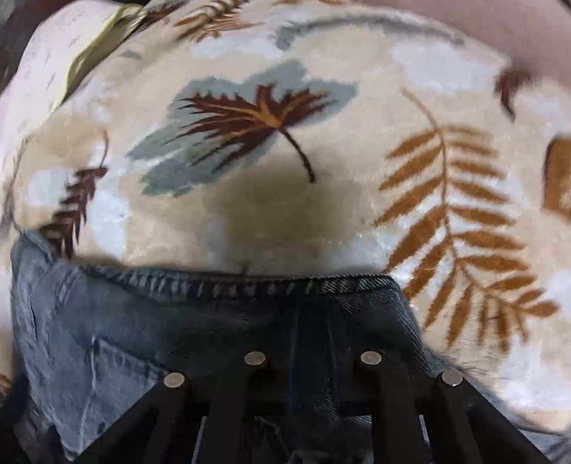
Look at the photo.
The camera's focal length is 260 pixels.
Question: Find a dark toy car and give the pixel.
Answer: I can't tell, because I don't see any dark toy car.

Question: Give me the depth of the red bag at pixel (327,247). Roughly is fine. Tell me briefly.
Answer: No red bag in view, so I can't say.

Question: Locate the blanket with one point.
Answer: (304,128)

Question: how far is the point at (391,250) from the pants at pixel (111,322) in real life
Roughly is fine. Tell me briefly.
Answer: Between the pants at pixel (111,322) and the point at (391,250), the distance is 0.16 metres.

